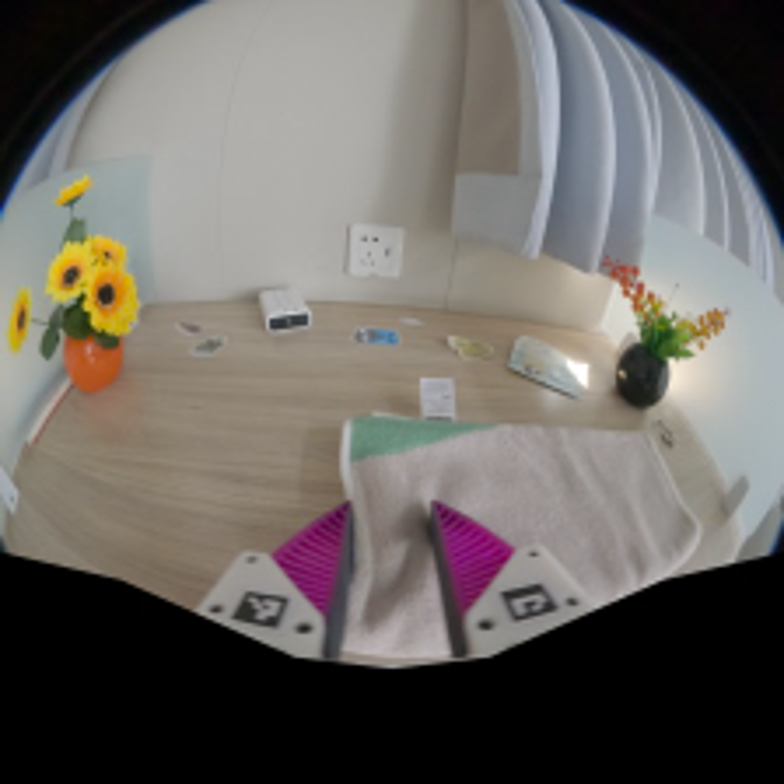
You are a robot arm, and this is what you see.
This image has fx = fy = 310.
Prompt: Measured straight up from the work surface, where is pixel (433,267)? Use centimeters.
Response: It's 7.5 cm up.

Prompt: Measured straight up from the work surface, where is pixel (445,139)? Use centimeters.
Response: Its height is 30.6 cm.

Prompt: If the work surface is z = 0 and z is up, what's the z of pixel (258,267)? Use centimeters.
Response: Its height is 6.1 cm.

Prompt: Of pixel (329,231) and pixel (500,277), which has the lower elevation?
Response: Pixel (500,277) is lower.

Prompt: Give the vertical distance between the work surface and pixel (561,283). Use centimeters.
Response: It's 9.5 cm up.

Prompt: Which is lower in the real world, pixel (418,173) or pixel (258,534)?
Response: It's pixel (258,534).

